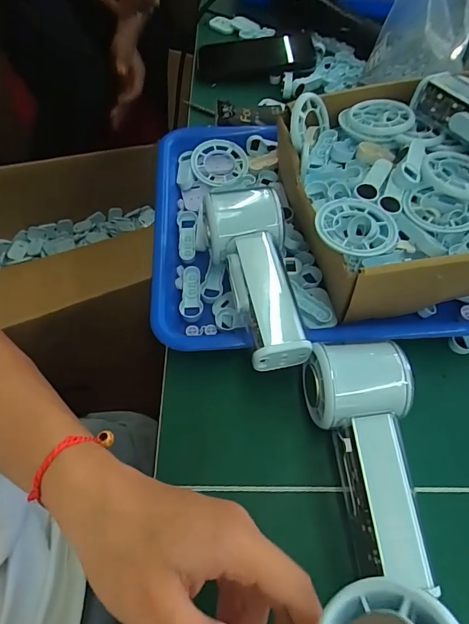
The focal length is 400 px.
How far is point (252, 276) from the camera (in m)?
0.285
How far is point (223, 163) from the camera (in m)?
0.405
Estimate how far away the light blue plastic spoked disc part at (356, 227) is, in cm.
28.8
